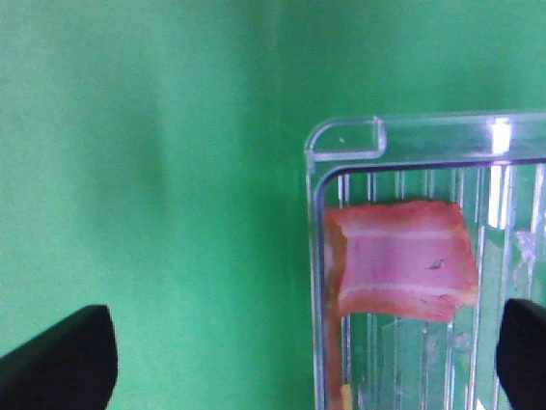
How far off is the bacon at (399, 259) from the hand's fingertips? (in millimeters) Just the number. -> 77
